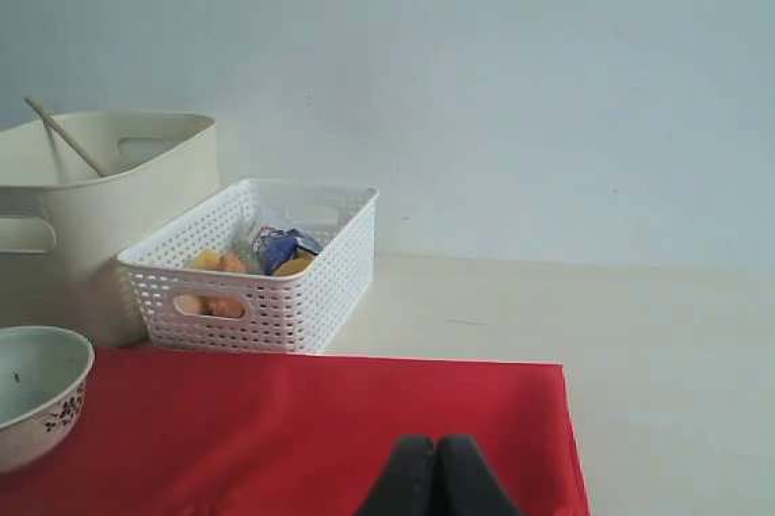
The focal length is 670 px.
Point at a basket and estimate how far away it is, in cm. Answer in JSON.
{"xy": [296, 312], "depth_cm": 48.1}
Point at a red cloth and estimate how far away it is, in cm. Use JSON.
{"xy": [209, 473], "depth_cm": 40.1}
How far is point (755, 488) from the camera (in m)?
0.403
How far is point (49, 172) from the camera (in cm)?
66.1
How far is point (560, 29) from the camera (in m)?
0.575
